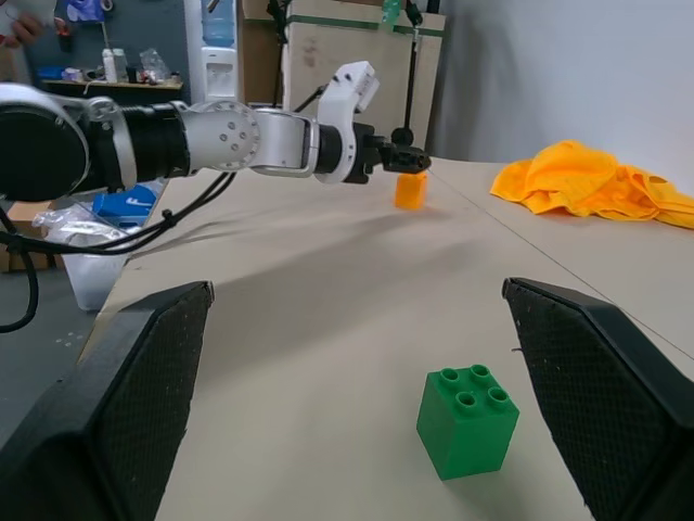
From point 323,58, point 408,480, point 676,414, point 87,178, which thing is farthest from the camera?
point 323,58

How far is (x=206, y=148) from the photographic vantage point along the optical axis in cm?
34.0

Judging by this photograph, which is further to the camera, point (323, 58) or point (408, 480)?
point (323, 58)

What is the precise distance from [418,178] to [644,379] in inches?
18.77

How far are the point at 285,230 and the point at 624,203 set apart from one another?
476 mm

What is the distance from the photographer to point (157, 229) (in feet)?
1.357

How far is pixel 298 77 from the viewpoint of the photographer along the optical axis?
3.876ft

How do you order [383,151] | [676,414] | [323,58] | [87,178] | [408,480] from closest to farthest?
[676,414] < [408,480] < [87,178] < [383,151] < [323,58]

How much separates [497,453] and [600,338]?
0.157m

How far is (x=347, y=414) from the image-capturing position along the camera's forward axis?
231mm

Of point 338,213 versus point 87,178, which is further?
point 338,213

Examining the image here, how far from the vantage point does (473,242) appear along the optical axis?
457 mm

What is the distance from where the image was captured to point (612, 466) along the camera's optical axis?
0.066 meters

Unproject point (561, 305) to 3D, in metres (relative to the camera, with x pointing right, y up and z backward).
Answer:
(0.041, -0.009, -0.080)

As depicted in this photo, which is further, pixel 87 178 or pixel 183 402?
pixel 87 178

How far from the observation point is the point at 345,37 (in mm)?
1168

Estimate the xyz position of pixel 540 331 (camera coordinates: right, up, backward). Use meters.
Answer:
(0.040, -0.015, -0.087)

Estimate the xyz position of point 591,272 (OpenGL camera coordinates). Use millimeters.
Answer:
(239, -15, -411)

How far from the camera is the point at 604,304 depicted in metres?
0.076

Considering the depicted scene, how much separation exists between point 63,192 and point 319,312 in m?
0.185

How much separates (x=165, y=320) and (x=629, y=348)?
0.077m

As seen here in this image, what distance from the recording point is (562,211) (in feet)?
1.905

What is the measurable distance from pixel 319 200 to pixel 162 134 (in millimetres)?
242
